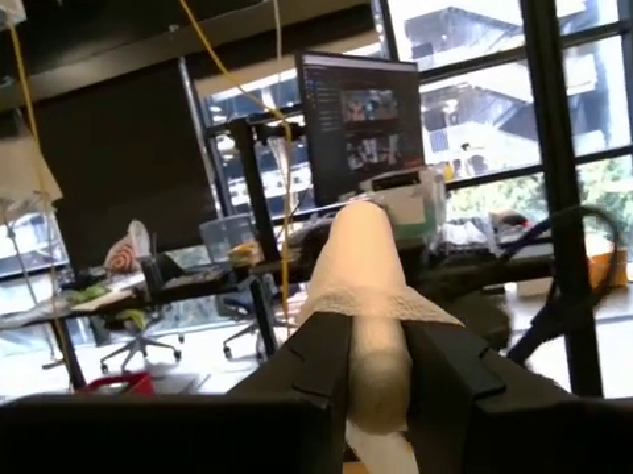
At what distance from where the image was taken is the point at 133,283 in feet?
8.306

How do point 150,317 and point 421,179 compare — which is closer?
point 421,179

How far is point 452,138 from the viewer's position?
3.170 m

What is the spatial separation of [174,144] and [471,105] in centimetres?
229.1

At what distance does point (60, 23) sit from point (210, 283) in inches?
109.37

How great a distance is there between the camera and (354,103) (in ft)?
3.657

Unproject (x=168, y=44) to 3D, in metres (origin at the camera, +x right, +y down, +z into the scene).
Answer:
(-1.136, -1.483, 3.292)

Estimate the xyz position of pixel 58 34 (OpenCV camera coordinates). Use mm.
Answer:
(-2038, -1603, 3403)

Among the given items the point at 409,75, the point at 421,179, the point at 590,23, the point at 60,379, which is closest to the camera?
the point at 421,179

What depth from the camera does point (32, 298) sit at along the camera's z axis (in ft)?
12.300

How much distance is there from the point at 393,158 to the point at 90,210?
313.1 cm

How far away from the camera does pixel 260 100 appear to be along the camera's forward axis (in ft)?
10.802

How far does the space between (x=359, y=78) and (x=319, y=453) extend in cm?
117.0

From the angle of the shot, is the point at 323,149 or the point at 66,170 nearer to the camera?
the point at 323,149

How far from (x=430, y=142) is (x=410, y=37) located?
77.1 centimetres

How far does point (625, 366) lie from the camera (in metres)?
1.938

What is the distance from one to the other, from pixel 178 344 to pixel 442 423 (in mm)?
3713

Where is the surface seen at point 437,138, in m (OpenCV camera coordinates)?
(0.910, -0.740, 3.192)

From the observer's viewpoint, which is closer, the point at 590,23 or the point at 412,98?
the point at 412,98

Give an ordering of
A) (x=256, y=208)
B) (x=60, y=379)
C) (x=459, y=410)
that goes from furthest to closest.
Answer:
1. (x=60, y=379)
2. (x=256, y=208)
3. (x=459, y=410)

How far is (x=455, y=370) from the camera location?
0.212 ft

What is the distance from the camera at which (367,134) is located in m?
1.170

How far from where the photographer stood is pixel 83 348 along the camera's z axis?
3559 millimetres
